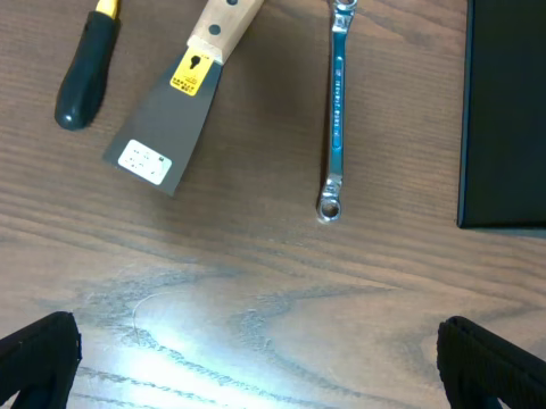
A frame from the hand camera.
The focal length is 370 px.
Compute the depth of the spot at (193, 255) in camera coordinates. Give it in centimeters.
About 23.9 centimeters.

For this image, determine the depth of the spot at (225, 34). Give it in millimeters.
About 239 millimeters.

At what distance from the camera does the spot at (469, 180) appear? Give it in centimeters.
About 26.4 centimeters.

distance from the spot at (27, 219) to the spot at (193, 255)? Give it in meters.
About 0.106 meters.

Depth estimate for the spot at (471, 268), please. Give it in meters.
About 0.268 meters.

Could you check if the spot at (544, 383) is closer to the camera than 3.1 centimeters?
No.

